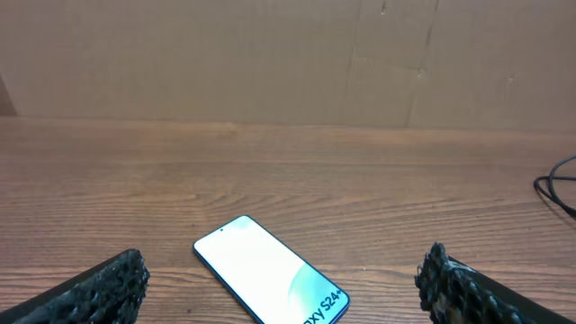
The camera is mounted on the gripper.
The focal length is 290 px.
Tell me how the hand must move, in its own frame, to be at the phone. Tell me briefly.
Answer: The fingertips need to go 0.01 m left, 0.15 m down and 0.12 m forward.
